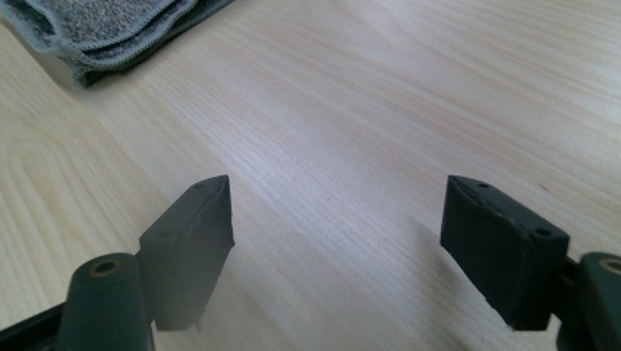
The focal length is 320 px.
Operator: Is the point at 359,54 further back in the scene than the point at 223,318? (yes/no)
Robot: yes
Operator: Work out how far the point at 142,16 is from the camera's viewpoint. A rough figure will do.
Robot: around 18 centimetres
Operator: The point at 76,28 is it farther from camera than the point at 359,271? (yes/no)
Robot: yes
